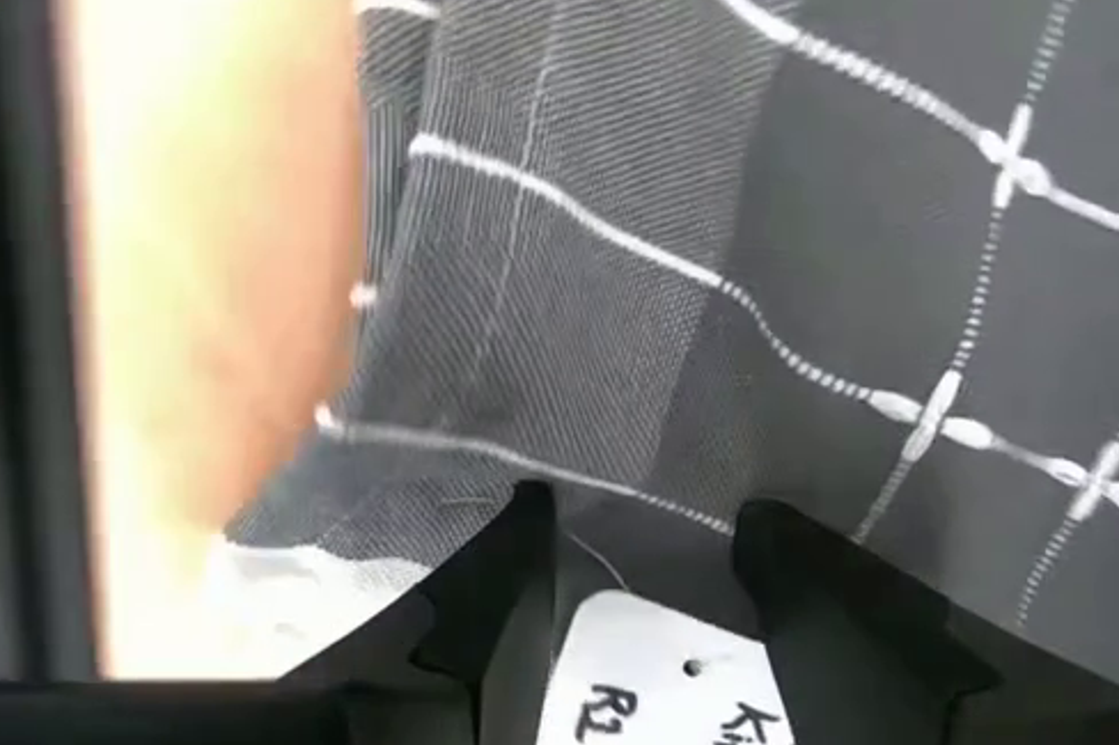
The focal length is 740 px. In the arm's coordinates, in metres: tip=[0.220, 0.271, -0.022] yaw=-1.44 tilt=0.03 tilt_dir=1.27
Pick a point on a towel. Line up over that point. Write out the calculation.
Towel: pixel (611, 500)
Spot straight below the gripper: (661, 525)
Gap right in the picture: about -0.007 m
Gap up in the picture: about 0.006 m
Picture right, in the arm's axes = (cos(yaw), sin(yaw)) = (cos(-1.44), sin(-1.44)) = (0.130, -0.991)
Picture up, in the arm's axes = (-sin(yaw), cos(yaw)) = (0.991, 0.130)
Move = gap right * picture right + gap up * picture up = -0.007 * (0.130, -0.991) + 0.006 * (0.991, 0.130) = (0.005, 0.008) m
Target = tip + move = (0.220, 0.271) + (0.005, 0.008) = (0.225, 0.279) m
Length of the move = sqrt(0.005^2 + 0.008^2) = 0.009 m
Lined up to begin with (within 0.02 m)? 0.009 < 0.02, so yes
